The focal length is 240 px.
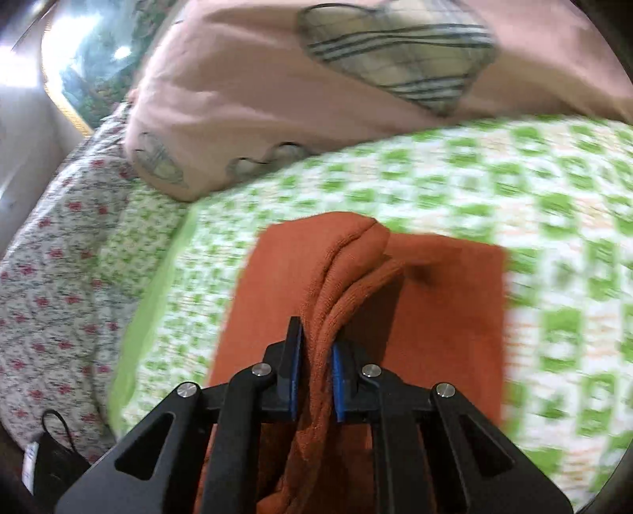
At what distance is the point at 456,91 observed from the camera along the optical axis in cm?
17.6

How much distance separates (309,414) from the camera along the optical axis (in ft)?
0.261

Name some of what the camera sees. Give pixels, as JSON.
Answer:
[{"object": "floral sheet", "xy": [59, 276]}, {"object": "orange garment", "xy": [435, 316]}]

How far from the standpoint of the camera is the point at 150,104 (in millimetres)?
310

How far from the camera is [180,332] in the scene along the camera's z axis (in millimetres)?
360

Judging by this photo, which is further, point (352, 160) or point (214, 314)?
point (214, 314)

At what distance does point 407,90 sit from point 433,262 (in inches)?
8.14

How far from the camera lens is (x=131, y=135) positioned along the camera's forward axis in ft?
1.437

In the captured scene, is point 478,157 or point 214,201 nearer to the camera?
point 478,157

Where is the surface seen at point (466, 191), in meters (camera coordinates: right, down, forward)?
(0.122, -0.058, 0.164)

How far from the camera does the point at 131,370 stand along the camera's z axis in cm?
40.5

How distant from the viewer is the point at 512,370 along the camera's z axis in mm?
98

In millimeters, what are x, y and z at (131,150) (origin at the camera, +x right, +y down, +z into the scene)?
(-510, -314, 483)

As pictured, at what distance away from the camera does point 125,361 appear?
454 millimetres

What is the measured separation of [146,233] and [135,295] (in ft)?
0.634

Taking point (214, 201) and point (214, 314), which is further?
point (214, 201)

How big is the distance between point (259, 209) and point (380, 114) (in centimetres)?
21.3

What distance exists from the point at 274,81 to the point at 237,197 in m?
0.224
